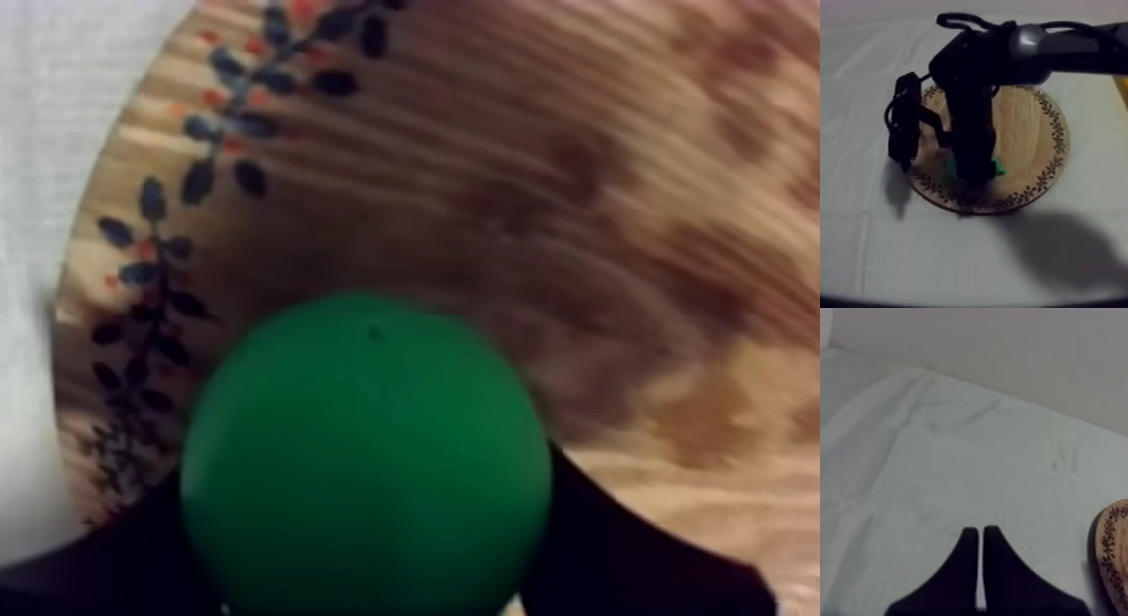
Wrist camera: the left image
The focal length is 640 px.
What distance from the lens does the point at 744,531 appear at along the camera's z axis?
16.7 centimetres

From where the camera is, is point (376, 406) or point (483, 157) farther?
point (483, 157)

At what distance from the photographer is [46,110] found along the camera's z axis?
108mm

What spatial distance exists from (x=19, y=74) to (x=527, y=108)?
10.1 cm

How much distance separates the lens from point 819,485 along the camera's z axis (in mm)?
163

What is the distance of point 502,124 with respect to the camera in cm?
11.4

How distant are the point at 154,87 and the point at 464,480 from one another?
8.5 cm

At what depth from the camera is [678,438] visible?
151mm

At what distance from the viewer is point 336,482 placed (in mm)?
86

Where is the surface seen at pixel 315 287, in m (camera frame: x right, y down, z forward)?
(-0.018, -0.004, 0.124)

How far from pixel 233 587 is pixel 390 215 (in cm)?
7.2

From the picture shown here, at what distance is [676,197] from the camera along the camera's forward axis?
0.407ft

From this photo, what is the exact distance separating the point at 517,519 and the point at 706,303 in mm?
75

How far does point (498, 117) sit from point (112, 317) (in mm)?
85

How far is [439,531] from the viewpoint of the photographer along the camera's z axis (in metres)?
0.09

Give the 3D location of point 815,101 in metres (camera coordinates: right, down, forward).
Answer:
(0.090, -0.046, 0.114)

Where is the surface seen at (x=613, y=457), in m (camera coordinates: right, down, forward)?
(0.051, 0.038, 0.152)

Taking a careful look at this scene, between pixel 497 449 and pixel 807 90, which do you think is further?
pixel 807 90

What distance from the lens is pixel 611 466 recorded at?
0.500ft

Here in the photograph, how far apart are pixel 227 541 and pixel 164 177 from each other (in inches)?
2.57
